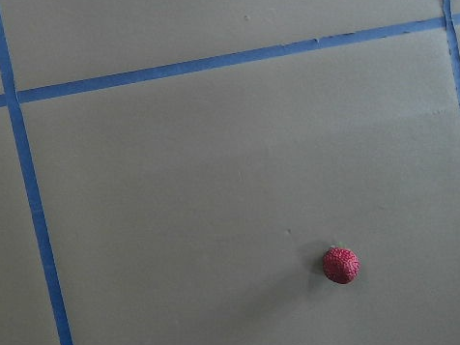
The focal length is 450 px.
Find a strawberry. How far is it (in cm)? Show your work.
Position in the image: (341, 263)
Opposite edges: (332, 280), (348, 249)
Size in the image = sqrt((348 - 332)**2 + (280 - 249)**2) = 35 px
Actual size ~ 3.0 cm
Distance = focal length * actual size / size in the image = 450 * 3.0 / 35 = 38.6 cm
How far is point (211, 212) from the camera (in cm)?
38.7
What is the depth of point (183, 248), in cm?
38.3
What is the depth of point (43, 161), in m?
0.365
